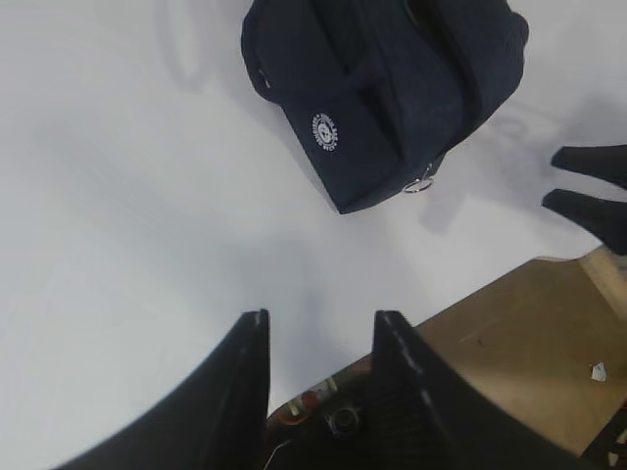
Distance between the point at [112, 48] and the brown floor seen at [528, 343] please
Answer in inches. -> The distance of the point at [112, 48] from the brown floor seen at [528, 343] is about 48.6 inches.
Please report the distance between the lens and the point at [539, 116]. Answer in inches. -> The camera is separated from the point at [539, 116] by 22.5 inches.
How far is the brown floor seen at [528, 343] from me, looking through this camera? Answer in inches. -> From the lens, the brown floor seen at [528, 343] is about 51.2 inches away.
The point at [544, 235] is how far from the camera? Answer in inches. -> The point at [544, 235] is at a depth of 20.9 inches.
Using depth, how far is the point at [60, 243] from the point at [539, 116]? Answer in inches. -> The vector from the point at [60, 243] to the point at [539, 116] has a length of 20.7 inches.
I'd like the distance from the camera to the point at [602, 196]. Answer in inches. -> Relative to the camera, the point at [602, 196] sits at a depth of 22.1 inches.
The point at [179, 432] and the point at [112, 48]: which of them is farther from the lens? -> In this photo, of the point at [179, 432] and the point at [112, 48], the more distant one is the point at [112, 48].
